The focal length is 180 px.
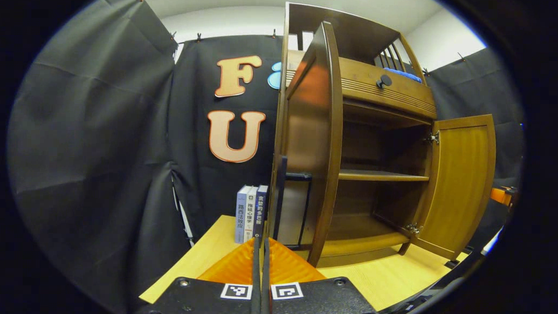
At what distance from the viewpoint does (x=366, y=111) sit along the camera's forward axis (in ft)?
1.50

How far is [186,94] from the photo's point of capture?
2.865 ft

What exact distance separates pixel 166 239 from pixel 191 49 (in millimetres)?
1422

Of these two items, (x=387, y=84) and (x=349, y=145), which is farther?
(x=349, y=145)

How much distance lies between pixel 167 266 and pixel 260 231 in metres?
0.68

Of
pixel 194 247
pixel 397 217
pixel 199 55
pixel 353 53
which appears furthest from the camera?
pixel 199 55

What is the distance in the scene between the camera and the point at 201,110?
911mm

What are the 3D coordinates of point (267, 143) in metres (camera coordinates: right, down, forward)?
(-0.061, -0.085, 0.931)

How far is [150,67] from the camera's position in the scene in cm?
58.9

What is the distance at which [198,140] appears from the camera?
925 mm

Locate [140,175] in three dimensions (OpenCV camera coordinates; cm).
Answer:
(-63.3, 9.9, 60.4)

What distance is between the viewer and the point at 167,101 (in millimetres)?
817

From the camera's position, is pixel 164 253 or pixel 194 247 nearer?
pixel 194 247

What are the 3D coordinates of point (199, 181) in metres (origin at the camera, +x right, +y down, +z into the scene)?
(-0.477, 0.171, 0.950)

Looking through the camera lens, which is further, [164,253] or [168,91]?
[168,91]

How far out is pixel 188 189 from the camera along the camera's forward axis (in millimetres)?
915

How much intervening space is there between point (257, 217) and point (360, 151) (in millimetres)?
555

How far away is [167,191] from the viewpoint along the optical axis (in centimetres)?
79.3

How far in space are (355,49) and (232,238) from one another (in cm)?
126.0

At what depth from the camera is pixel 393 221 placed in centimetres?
60.2

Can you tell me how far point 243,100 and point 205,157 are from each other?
1.424ft

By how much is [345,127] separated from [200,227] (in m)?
1.08

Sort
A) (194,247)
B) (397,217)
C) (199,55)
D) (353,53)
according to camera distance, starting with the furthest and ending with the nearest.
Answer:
1. (199,55)
2. (353,53)
3. (397,217)
4. (194,247)
